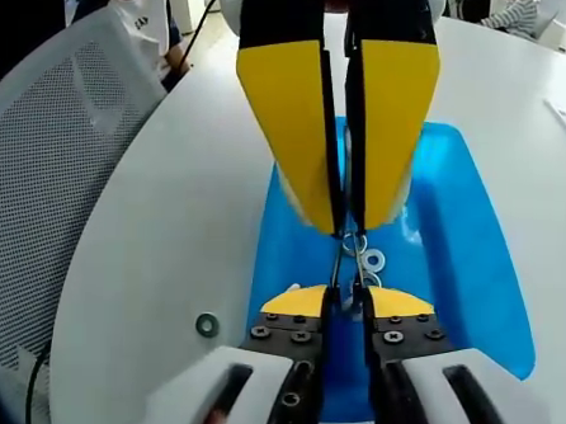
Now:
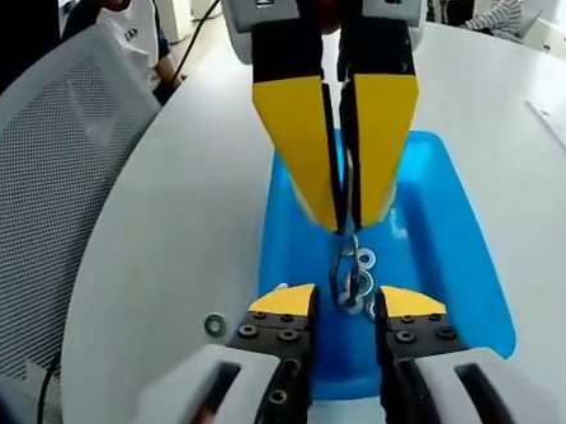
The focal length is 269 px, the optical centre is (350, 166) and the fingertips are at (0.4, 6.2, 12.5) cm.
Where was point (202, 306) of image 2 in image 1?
[197, 305]
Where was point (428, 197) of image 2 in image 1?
[444, 195]
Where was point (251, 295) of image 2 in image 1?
[246, 296]
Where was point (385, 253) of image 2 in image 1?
[395, 255]
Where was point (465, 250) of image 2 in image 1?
[483, 256]
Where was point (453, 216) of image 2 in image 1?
[471, 216]
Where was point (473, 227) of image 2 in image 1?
[494, 229]
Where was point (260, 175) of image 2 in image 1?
[263, 167]
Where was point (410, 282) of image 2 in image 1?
[419, 287]
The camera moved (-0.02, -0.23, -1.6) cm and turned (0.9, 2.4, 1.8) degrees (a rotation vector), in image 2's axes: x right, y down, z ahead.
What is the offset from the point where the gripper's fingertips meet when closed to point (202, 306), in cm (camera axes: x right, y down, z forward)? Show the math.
In image 1: (197, 305)
Lens distortion: too large to triangulate
Estimated depth ≈ 14.0 cm
Right of the camera ≈ -9.7 cm
Down from the camera ≈ 9.2 cm
From the fingertips = (right, down, depth) − fingertips = (-9.7, 9.2, 14.0) − (0.4, 6.2, 12.5) = (-10.1, 3.0, 1.5) cm
If I closed now, would that point be between the fingertips? no
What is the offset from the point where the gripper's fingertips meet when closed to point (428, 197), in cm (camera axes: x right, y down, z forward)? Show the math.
In image 1: (444, 195)
Lens distortion: small
Corrected for the turn = (444, 195) rotated by (-0.9, -2.4, -1.8) degrees = (433, 196)
Shift in x = 433 − 428 = 5 px, too small to triangulate
Estimated depth ≈ 20.1 cm
Right of the camera ≈ 6.0 cm
Down from the camera ≈ 2.4 cm
From the fingertips = (right, down, depth) − fingertips = (6.0, 2.4, 20.1) − (0.4, 6.2, 12.5) = (5.6, -3.8, 7.6) cm
If I closed now, would that point be between the fingertips? no
